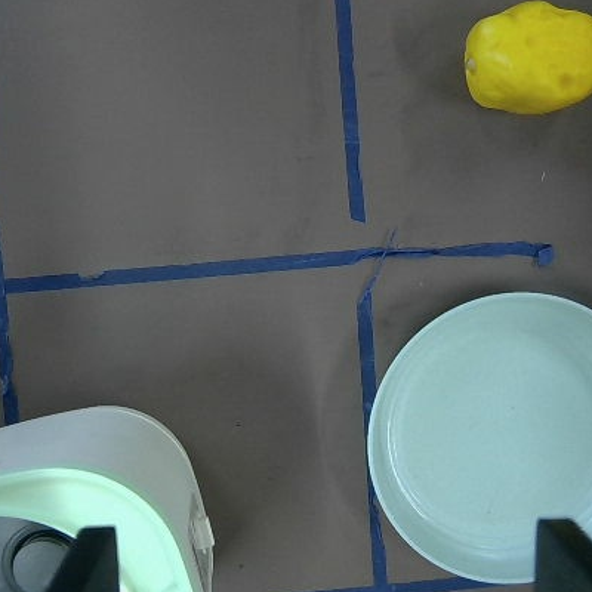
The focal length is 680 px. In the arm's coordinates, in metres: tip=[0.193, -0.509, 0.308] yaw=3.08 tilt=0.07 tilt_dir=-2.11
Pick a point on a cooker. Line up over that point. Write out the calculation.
Cooker: at (30, 511)
Where the gripper would land: (275, 362)
Gap right in the image ≈ -0.114 m
Gap up in the image ≈ -0.039 m
Image right, in the arm's axes = (cos(yaw), sin(yaw)) = (cos(3.08), sin(3.08)) = (-0.998, 0.062)
Image up, in the arm's axes = (-sin(yaw), cos(yaw)) = (-0.062, -0.998)
Move = gap right * image right + gap up * image up = -0.114 * (-0.998, 0.062) + (-0.039) * (-0.062, -0.998) = (0.116, 0.032) m
Target = tip + move = (0.193, -0.509) + (0.116, 0.032) = (0.309, -0.477) m
Distance to move = sqrt(0.116^2 + 0.032^2) = 0.120 m
Already lined up (within 0.02 m)? 0.120 >= 0.02, so no
